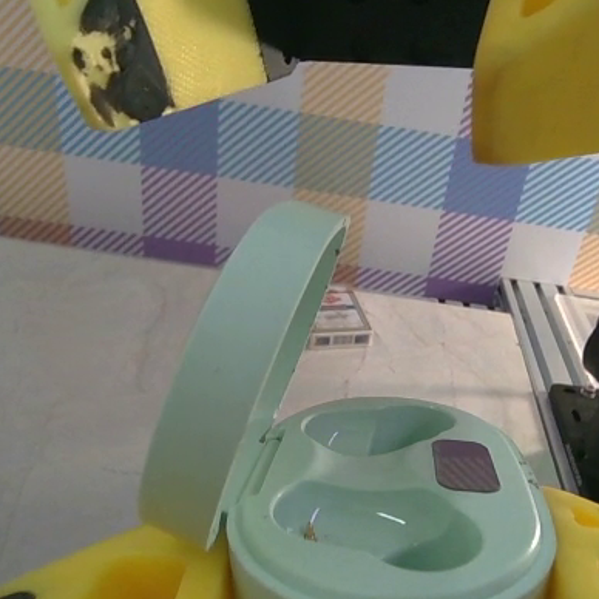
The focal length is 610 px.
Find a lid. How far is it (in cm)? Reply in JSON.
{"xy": [233, 369], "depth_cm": 6.7}
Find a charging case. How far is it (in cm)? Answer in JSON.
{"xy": [395, 547], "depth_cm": 7.5}
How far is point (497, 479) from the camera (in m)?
0.08
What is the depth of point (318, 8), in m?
0.15
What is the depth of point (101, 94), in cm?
9.2
